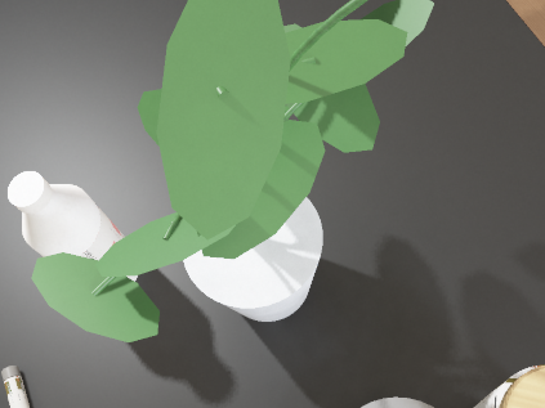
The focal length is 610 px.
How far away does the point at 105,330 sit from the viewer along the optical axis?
1.099ft

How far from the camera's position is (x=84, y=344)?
570 mm

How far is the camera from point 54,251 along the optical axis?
1.572 ft

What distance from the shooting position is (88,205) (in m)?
0.491

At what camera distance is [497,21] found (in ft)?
2.194

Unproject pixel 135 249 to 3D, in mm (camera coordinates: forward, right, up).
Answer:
(339, -77, -25)

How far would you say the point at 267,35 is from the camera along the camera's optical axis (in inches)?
8.65

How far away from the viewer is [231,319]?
0.563m

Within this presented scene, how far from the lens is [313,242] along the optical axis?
1.567 ft

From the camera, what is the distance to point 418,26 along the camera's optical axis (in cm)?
40.7
